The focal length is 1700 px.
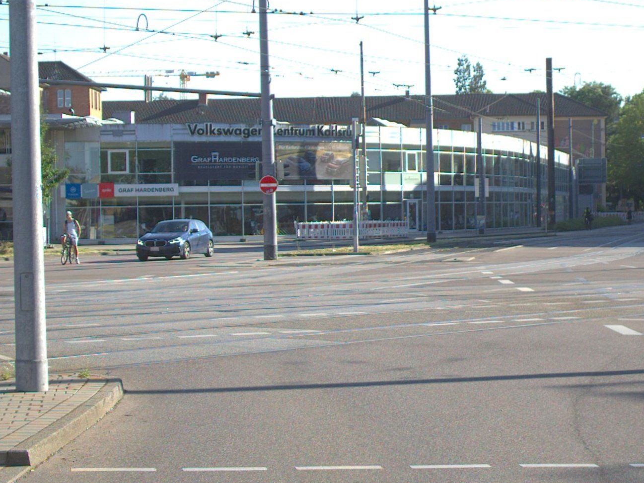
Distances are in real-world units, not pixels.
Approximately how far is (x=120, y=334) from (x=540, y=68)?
28.9 metres

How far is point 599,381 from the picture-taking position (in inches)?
638

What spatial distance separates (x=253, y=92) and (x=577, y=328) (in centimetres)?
3407

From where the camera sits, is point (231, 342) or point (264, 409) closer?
point (264, 409)

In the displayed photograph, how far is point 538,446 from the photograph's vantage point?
11766mm

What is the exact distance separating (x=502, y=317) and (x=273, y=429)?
1223cm

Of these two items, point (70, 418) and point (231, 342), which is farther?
point (231, 342)

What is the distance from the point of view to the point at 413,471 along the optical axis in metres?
10.4

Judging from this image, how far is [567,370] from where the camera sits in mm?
17160

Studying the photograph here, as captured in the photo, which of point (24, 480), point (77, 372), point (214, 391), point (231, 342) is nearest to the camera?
point (24, 480)

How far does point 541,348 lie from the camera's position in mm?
19329

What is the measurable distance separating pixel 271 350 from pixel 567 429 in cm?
694

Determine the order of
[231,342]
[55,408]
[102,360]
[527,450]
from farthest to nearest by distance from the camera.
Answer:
[231,342] → [102,360] → [55,408] → [527,450]

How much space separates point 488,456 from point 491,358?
724cm

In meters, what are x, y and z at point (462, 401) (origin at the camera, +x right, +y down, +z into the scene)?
(1.19, 1.35, 14.40)

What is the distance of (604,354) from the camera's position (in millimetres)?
18758

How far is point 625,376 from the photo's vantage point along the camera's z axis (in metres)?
16.7

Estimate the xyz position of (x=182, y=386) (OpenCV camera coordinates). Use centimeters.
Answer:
(-125, 129, 1527)

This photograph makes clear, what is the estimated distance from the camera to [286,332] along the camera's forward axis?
21.8 meters

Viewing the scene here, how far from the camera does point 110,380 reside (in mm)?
14703

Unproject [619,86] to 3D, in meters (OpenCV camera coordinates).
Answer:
(9.79, -5.08, 55.85)

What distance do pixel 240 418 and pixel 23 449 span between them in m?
2.97

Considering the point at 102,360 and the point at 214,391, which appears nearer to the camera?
the point at 214,391
